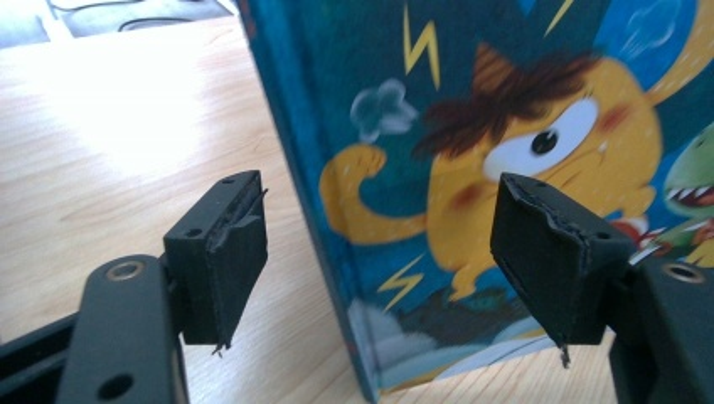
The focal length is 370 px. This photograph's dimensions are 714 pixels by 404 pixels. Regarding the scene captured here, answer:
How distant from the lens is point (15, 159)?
238mm

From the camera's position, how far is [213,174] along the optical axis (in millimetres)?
257

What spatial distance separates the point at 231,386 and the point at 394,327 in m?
0.085

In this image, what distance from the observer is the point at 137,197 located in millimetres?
233

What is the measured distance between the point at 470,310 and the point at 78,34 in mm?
1869

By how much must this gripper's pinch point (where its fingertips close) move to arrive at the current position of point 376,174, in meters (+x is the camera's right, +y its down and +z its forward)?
(0.001, -0.004, 0.005)

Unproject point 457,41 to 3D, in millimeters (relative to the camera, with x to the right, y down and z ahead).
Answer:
(27, -43, 98)

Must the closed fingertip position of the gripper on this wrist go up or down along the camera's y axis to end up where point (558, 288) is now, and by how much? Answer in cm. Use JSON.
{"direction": "down", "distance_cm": 2.4}

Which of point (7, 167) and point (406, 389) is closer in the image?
point (406, 389)

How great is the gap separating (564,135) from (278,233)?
0.553 ft

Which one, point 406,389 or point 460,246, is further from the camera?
point 406,389

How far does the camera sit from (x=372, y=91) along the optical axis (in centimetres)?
9.9

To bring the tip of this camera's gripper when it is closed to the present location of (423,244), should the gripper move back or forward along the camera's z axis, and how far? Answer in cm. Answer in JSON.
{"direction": "forward", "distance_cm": 2.5}

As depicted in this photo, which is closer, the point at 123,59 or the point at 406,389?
the point at 406,389

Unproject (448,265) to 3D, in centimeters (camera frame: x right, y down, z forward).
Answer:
(3.5, 2.4, 14.0)

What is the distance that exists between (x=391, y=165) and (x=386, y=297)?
0.055m

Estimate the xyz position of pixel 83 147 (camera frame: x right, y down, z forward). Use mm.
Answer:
(-192, -39, 254)

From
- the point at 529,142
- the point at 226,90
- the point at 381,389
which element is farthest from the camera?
the point at 226,90

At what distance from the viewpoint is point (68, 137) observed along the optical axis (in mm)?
258

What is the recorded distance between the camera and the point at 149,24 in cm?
159.7

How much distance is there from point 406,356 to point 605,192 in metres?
0.107

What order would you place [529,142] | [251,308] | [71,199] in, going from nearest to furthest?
[529,142], [251,308], [71,199]

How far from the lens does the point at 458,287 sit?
149 millimetres

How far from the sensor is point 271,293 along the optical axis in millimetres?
205

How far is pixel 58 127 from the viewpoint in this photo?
0.861 feet

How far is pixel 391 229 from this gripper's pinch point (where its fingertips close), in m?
0.023
